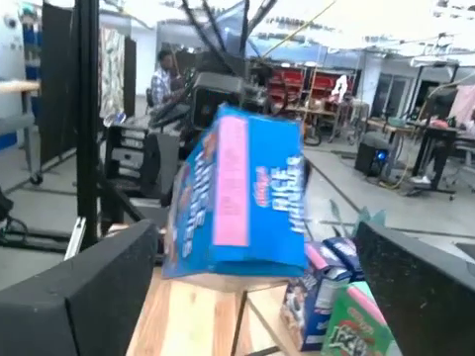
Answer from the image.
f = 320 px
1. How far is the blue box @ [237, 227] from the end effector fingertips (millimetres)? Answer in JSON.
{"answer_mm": 19}
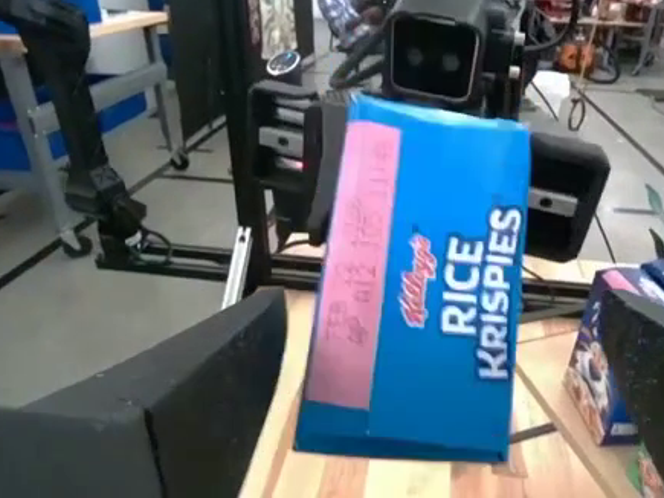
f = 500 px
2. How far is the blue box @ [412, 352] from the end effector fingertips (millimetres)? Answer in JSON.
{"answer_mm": 14}
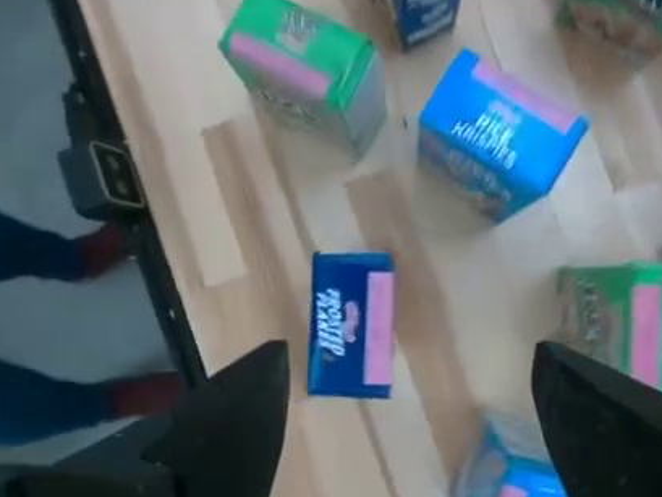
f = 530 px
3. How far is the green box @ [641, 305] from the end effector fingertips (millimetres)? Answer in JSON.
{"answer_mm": 180}
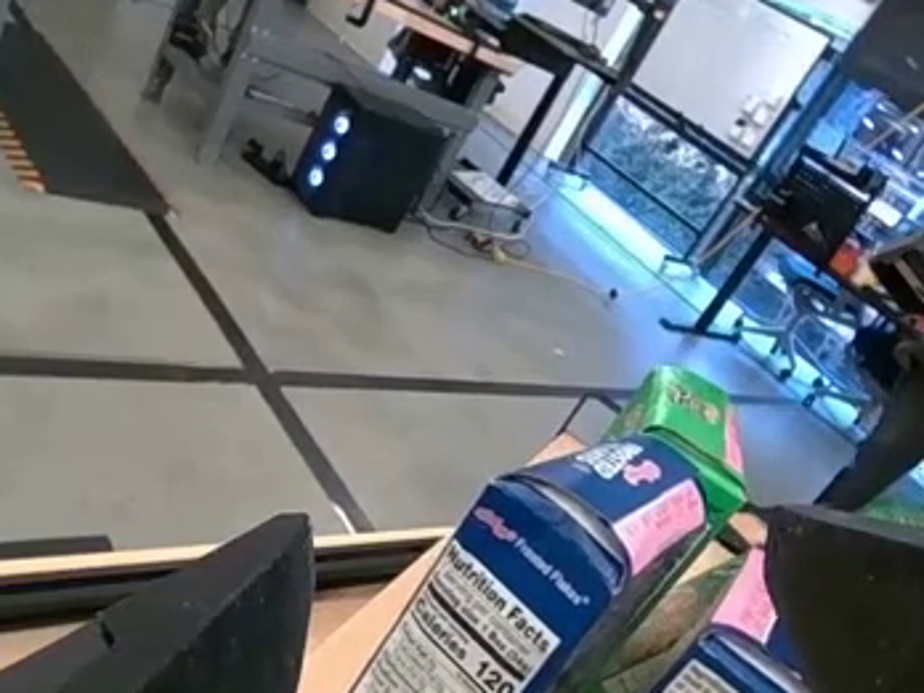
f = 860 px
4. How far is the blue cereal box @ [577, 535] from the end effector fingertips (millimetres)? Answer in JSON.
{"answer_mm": 94}
